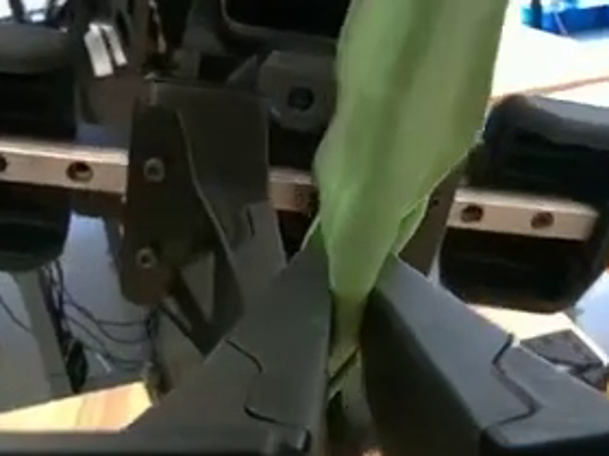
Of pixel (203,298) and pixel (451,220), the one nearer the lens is pixel (203,298).
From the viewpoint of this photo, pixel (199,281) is 16cm away.
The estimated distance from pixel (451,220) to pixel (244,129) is 7cm.
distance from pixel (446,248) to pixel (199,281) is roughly 8cm
